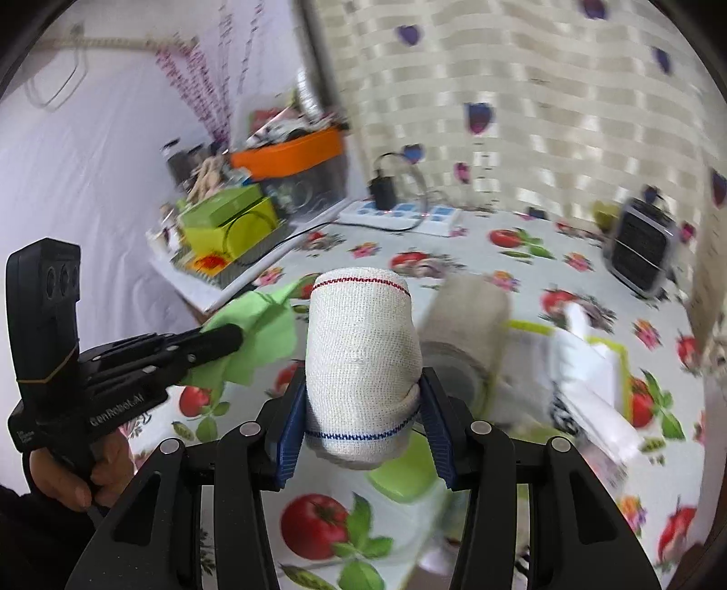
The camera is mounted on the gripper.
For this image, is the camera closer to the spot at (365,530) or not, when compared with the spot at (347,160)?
yep
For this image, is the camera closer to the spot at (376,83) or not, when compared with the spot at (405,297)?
nope
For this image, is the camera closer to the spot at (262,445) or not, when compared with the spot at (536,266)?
yep
